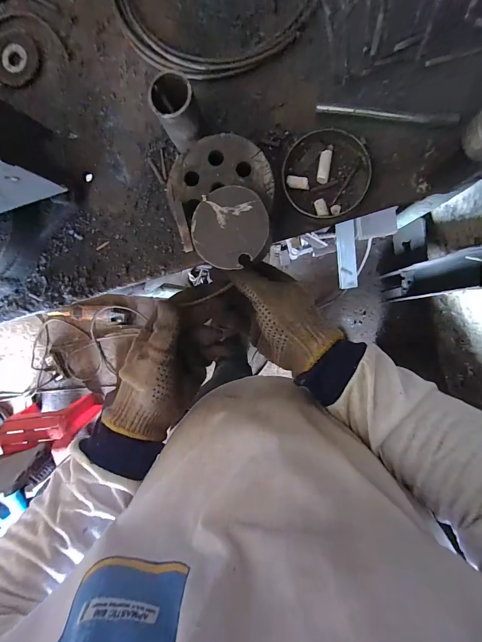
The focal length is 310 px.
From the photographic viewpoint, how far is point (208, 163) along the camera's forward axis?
1.033ft

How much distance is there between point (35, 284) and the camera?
38.7cm

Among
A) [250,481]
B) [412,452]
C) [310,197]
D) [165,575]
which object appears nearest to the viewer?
[165,575]

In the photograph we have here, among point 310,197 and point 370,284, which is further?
point 370,284

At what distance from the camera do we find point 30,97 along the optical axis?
376mm

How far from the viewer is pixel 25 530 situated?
276 mm

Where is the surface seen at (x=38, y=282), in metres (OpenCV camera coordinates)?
(-0.248, -0.047, 0.385)

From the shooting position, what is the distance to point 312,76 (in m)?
0.337

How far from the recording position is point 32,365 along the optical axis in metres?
1.371

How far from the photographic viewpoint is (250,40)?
1.132 ft

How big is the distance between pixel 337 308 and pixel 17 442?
1314mm

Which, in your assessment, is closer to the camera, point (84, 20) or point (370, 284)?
point (84, 20)

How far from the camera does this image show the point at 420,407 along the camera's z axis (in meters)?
0.272

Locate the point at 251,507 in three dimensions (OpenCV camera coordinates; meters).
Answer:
(0.008, 0.135, 0.225)

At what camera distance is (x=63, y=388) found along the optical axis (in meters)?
1.348

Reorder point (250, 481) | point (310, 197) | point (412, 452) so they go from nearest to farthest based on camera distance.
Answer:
point (250, 481) < point (412, 452) < point (310, 197)

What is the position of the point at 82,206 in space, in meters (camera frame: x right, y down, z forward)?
(-0.191, -0.138, 0.381)

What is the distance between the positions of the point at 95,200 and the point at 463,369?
1.158 meters

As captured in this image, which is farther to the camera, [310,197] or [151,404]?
[310,197]

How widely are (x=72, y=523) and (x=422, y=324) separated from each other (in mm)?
1271

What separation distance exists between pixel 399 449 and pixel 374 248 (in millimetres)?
1038

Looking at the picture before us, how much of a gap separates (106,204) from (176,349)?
201mm

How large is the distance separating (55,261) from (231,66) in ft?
1.003
